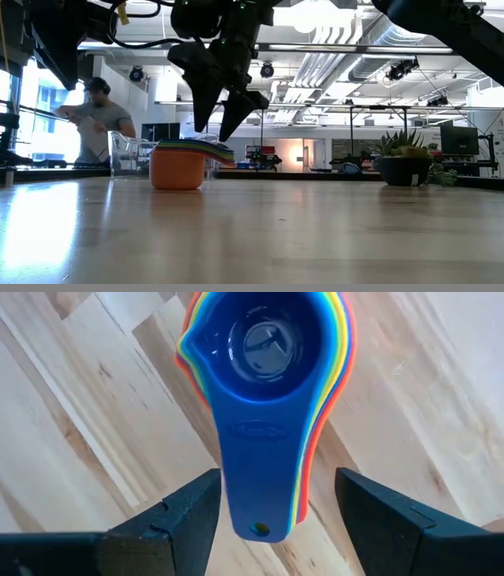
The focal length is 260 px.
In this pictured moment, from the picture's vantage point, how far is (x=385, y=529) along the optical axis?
7.1 cm

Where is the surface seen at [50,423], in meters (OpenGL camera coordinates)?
(-0.176, 0.009, -0.216)

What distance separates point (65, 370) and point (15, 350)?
4.9 centimetres

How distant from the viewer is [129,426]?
0.204 meters

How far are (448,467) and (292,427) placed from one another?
5.30 inches

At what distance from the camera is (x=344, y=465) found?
0.182 m

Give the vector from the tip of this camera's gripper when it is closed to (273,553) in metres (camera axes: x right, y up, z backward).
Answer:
(0.002, -0.077, -0.094)

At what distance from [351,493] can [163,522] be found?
0.063 metres

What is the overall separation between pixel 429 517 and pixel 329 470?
119 mm

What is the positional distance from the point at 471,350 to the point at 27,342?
32.5 centimetres

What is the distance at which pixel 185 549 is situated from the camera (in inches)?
2.60

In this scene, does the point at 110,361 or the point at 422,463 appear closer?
the point at 422,463

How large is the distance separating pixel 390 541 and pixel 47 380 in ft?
0.862

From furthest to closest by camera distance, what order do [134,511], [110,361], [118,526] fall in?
[134,511] > [110,361] > [118,526]

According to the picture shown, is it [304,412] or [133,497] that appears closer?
[304,412]

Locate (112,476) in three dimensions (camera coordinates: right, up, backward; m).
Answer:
(-0.122, -0.035, -0.215)

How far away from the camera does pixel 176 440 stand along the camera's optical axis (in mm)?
199

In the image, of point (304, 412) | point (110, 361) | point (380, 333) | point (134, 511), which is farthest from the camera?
point (134, 511)

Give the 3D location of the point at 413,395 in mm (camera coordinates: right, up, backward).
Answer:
(103, 26, -166)

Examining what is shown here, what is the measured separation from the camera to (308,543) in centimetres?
19.7

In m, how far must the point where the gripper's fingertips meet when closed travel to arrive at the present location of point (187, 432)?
0.111

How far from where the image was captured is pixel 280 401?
10.3 centimetres

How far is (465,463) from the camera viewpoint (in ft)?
0.553

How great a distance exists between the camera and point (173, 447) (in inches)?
7.91

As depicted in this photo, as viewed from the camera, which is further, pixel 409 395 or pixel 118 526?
pixel 409 395

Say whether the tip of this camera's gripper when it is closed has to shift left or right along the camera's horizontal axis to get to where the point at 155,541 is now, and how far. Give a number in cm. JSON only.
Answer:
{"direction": "left", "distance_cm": 3.1}

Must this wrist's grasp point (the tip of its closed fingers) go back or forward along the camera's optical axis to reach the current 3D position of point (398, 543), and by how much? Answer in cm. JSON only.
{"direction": "back", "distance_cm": 4.2}
